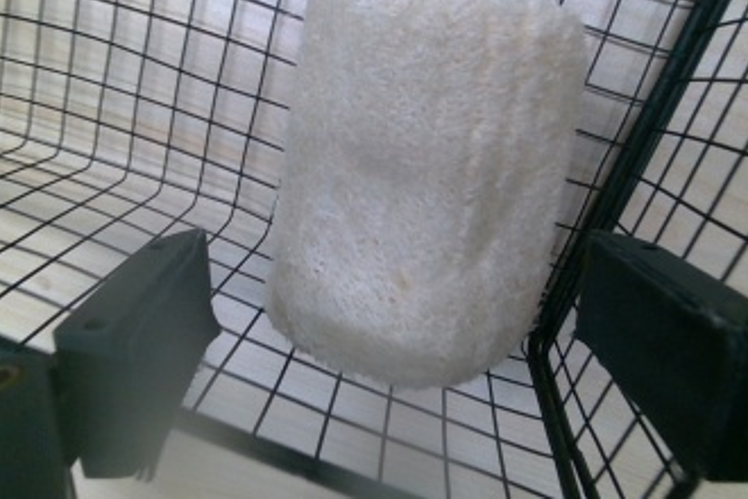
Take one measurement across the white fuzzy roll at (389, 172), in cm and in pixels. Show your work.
True size ≈ 5.6 cm
Edges: (286, 156), (559, 199)
Size in the image = √((559 - 286)² + (199 - 156)²) = 276 px
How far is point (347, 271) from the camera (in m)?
0.096
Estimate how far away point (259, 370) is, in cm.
18.5
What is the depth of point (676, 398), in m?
0.069
